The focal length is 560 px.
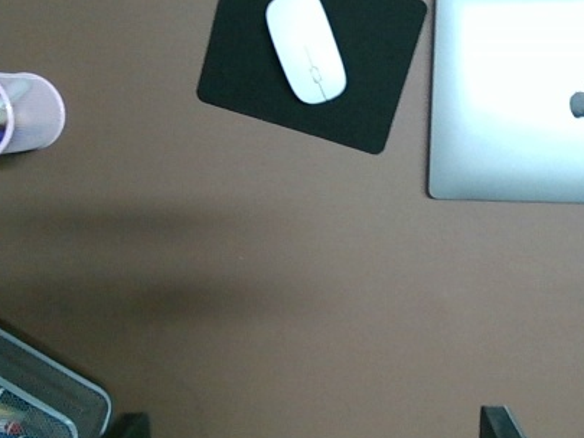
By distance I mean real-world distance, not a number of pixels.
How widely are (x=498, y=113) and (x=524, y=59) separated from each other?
5.8 cm

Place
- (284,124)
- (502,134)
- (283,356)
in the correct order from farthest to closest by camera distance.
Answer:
(283,356) → (284,124) → (502,134)

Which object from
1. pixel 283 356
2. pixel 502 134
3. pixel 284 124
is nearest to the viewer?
pixel 502 134

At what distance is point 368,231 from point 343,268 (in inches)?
1.97

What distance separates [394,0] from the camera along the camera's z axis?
1.803 ft

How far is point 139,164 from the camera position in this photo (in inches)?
24.61

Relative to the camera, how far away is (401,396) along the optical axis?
24.88 inches

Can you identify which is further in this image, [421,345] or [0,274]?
[0,274]

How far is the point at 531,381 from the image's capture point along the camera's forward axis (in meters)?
0.60

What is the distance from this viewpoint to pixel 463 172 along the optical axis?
56.5 centimetres

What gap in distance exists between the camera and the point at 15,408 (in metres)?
0.65

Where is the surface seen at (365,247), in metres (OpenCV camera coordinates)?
(0.081, 0.031, 0.605)

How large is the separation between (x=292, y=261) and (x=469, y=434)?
11.31 inches

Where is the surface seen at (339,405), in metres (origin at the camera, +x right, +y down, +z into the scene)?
(0.056, 0.216, 0.645)

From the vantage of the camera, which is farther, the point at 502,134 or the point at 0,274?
the point at 0,274

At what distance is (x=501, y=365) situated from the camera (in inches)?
23.89

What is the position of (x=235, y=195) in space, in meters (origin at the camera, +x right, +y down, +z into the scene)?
(-0.059, -0.026, 0.615)

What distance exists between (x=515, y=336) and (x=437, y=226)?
0.15 m

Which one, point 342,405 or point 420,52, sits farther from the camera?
point 342,405

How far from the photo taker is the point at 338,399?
2.113 ft

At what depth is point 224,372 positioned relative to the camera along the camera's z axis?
0.66m

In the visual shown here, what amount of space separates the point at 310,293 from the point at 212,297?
11.1 centimetres

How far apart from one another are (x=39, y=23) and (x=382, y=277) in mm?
452
